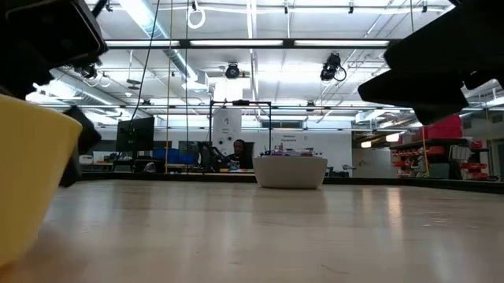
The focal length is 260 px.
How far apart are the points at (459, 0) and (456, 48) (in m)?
0.10
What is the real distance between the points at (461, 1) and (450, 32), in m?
0.09
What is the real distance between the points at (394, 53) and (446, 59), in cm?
2.3
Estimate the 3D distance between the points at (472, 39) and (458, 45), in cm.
0.6
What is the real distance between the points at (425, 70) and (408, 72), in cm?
5.3
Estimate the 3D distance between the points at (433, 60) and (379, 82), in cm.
4.9
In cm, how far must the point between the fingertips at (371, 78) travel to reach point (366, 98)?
2.1
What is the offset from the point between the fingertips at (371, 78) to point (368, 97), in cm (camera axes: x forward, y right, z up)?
1.8, 0.7, -0.9
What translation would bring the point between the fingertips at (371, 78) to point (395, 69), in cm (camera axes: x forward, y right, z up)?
-2.2, 0.3, -0.1
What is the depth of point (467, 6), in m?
0.13
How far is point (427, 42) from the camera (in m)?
0.13
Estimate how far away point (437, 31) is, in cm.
13.0
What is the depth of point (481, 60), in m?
0.12
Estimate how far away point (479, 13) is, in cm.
12.8
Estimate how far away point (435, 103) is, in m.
0.18
